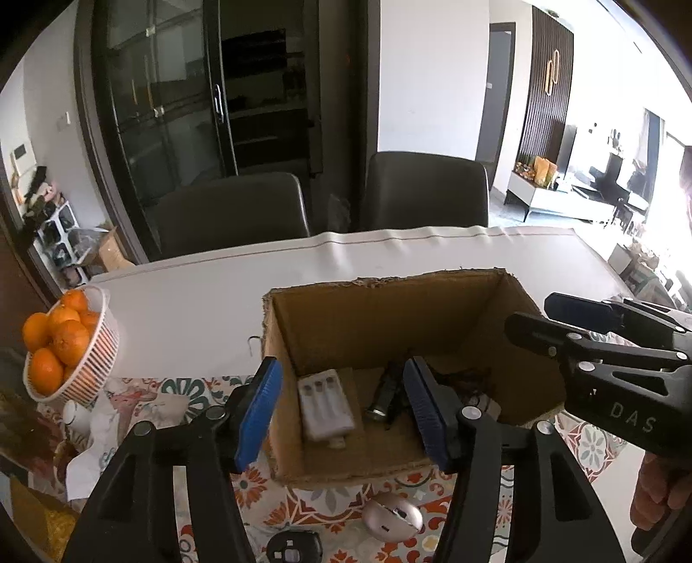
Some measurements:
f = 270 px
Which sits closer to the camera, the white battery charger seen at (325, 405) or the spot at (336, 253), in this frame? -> the white battery charger seen at (325, 405)
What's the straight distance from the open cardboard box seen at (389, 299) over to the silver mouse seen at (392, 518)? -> 210 mm
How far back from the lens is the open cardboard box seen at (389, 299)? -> 231 mm
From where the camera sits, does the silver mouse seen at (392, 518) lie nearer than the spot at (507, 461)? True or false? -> false
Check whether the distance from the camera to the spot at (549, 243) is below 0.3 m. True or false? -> false
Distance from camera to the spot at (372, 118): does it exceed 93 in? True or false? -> false
